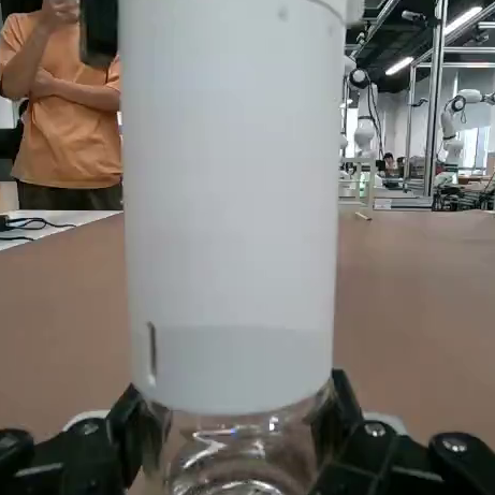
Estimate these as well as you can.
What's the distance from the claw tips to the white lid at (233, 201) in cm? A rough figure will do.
approximately 9 cm

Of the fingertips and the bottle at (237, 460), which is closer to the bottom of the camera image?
the bottle at (237, 460)

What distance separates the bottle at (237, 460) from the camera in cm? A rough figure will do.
approximately 11 cm

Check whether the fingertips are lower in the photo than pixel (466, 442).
no

